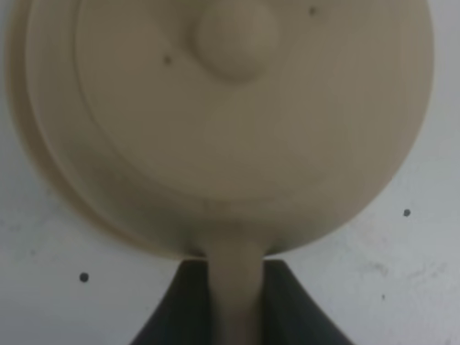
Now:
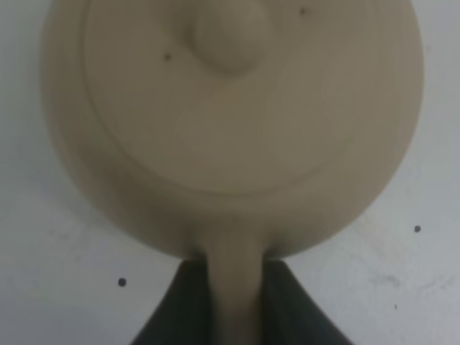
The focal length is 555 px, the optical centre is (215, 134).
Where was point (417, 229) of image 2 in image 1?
[406, 213]
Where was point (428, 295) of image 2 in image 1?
[417, 283]
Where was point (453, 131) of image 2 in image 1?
[446, 107]
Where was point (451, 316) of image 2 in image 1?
[441, 305]
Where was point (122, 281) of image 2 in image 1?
[83, 276]
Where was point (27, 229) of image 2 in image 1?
out of view
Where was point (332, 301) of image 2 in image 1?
[315, 292]
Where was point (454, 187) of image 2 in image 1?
[447, 168]
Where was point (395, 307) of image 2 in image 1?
[382, 297]
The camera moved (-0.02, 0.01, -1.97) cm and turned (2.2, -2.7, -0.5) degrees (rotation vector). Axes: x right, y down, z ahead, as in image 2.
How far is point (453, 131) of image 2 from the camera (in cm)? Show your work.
Same point in image 1: (446, 107)
Lens distortion: small
Corrected for the turn = (446, 107) rotated by (-2.2, 2.7, 0.5) degrees = (477, 130)
Parallax in x = 477 - 453 = 24 px
Pixels from centre = 477 - 215 = 262 px
Depth = (focal length * move right - pixels from centre * move ahead) / parallax = (555 * (-0.02) - 262 * (-1.97)) / 24 = (-11.1 - (-516.14)) / 24 = 505.04 / 24 = 21.0 cm
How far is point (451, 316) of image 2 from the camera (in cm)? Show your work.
Same point in image 1: (441, 305)
Lens distortion: small
Corrected for the turn = (441, 305) rotated by (-2.2, 2.7, 0.5) degrees = (474, 335)
Parallax in x = 474 - 451 = 23 px
Pixels from centre = 474 - 215 = 259 px
Depth = (focal length * move right - pixels from centre * move ahead) / parallax = (555 * (-0.02) - 259 * (-1.97)) / 23 = (-11.1 - (-510.23)) / 23 = 499.13 / 23 = 21.7 cm
